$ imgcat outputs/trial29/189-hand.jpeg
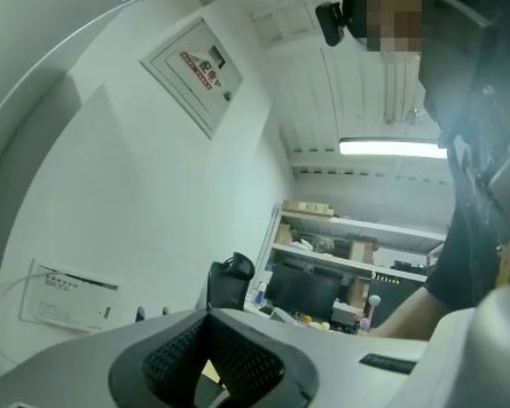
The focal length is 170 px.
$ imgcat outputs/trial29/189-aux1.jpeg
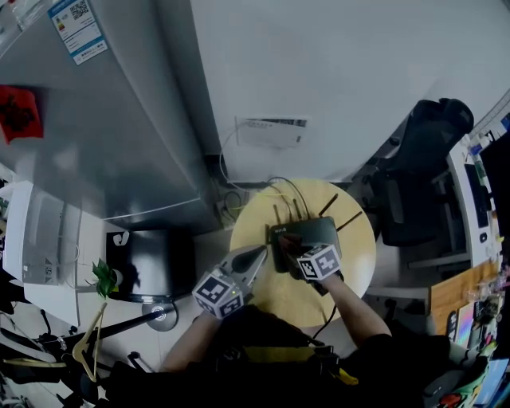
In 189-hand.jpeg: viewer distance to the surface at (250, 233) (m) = 1.75
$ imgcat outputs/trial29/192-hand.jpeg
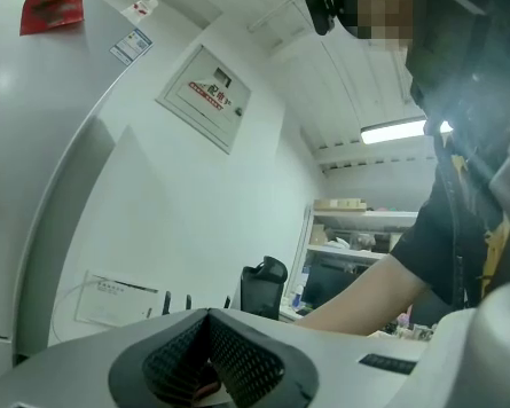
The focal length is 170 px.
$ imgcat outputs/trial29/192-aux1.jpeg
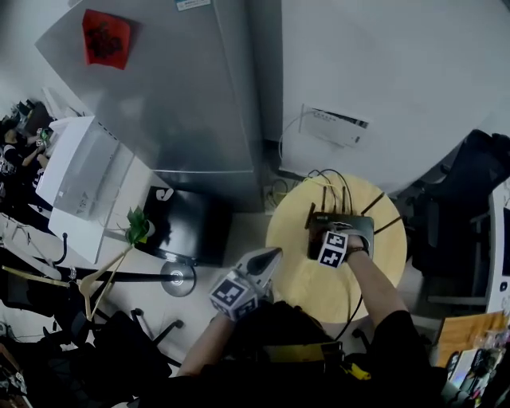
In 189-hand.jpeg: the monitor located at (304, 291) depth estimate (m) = 1.45
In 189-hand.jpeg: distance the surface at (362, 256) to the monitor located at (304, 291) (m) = 0.93
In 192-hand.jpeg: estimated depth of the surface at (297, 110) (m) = 2.06
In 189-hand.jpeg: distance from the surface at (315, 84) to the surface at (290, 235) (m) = 1.66
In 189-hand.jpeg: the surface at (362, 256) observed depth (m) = 1.89
